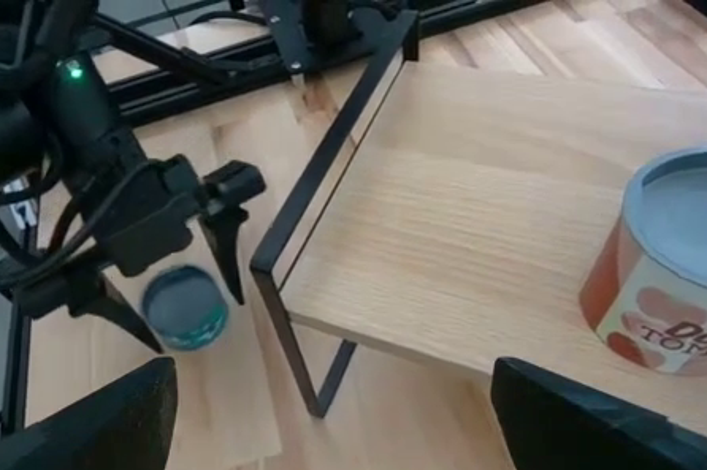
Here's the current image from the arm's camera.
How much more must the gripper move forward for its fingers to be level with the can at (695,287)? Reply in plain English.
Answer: The fingertips would draw even with the can at (695,287) after a forward move of 5.1 cm.
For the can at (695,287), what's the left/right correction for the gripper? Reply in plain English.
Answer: For the fingers to line up with the can at (695,287), the hand should shift 11.3 cm right.
